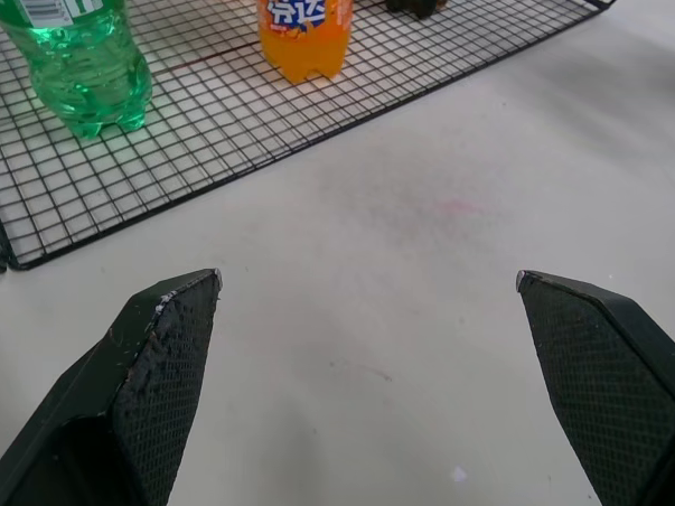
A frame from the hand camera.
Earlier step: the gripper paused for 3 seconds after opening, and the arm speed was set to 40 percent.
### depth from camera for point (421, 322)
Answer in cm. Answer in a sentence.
I'd estimate 19.4 cm.

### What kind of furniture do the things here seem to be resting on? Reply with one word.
Table

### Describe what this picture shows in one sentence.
Two dark gripper fingers are open above a mostly bare white surface, with a green bottle and an orange bottle on a black wire rack behind them.

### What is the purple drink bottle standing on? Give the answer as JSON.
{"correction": "no purple drink bottle is visible; the drink bottles in view are orange and green", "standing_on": "black wire grid"}

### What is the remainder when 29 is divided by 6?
The remainder is 5

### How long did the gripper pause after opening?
3 seconds

